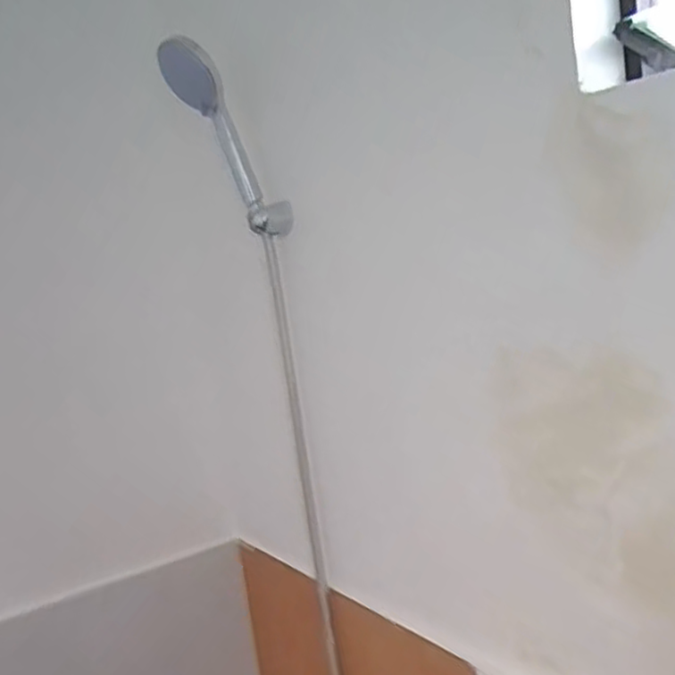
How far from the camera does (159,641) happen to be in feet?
4.364

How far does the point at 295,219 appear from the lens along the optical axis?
99.6 cm

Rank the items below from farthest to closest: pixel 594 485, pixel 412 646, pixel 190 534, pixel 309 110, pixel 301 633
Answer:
pixel 301 633
pixel 190 534
pixel 309 110
pixel 412 646
pixel 594 485

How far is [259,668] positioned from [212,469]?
0.460 meters

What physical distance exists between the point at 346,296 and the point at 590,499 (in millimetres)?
510

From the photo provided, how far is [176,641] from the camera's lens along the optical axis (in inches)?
53.25

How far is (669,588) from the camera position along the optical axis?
580 mm

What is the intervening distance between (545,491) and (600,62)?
0.381 meters

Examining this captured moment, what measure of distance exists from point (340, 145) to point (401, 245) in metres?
0.239

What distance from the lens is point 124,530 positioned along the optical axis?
4.020ft

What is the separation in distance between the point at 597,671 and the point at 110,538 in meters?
0.848

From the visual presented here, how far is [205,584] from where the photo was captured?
1.361 meters

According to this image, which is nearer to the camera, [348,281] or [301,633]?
[348,281]

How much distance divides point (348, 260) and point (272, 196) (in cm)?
14.1

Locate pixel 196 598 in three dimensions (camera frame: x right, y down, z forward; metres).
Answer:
(-0.272, 0.505, 1.357)

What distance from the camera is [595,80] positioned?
58.2cm

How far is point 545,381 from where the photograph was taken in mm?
637

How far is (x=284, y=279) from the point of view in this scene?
3.296 ft

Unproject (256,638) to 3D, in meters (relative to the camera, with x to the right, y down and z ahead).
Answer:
(-0.166, 0.621, 1.445)

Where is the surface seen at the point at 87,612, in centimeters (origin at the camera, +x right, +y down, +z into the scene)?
(-43.8, 48.2, 122.7)

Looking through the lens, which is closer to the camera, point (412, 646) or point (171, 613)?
point (412, 646)

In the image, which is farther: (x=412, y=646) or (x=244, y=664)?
(x=244, y=664)

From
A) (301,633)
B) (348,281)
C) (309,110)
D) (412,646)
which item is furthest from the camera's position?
(301,633)
